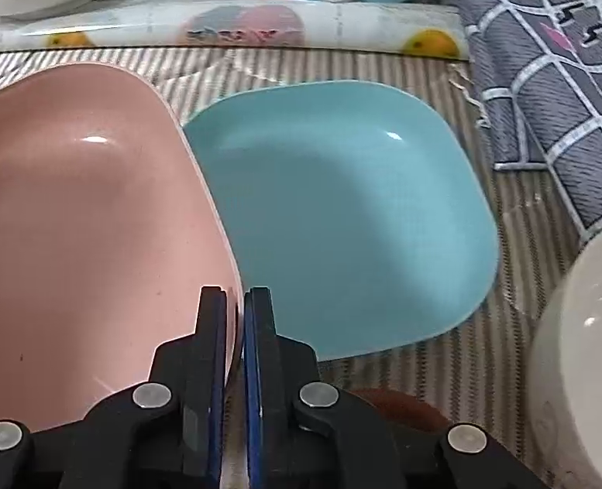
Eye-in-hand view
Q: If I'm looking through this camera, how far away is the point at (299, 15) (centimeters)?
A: about 27.0 centimetres
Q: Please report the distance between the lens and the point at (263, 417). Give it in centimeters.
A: about 7.8 centimetres
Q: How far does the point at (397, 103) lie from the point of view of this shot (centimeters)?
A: about 23.7 centimetres
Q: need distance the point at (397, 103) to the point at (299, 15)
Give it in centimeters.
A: about 9.1 centimetres
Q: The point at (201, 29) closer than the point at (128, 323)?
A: no
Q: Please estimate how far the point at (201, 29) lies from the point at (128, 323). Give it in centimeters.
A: about 20.7 centimetres
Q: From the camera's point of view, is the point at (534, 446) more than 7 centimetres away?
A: yes
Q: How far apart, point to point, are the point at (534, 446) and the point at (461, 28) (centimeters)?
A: about 24.0 centimetres
